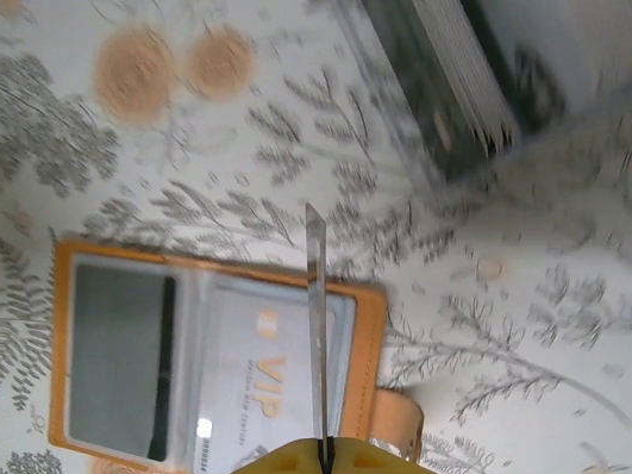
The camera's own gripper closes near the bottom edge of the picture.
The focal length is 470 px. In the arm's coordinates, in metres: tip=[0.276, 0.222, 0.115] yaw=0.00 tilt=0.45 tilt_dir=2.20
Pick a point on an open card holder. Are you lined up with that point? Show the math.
Open card holder: pixel (370, 357)
Where the gripper would land: (390, 353)
Error right in the picture ~ -0.007 m
Error up in the picture ~ -0.001 m
Picture right, in the arm's axes = (cos(yaw), sin(yaw)) = (cos(0.00), sin(0.00)) = (1.000, 0.000)
Picture up, in the arm's axes = (-sin(yaw), cos(yaw)) = (0.000, 1.000)
Move = error right * picture right + error up * picture up = -0.007 * (1.000, 0.000) + (-0.001) * (0.000, 1.000) = (-0.007, -0.001) m
New position = tip + move = (0.276, 0.222) + (-0.007, -0.001) = (0.269, 0.221) m
Length of the move = sqrt((-0.007)**2 + (-0.001)**2) = 0.007 m
Lined up (within 0.02 m)? 0.007 < 0.02, so yes
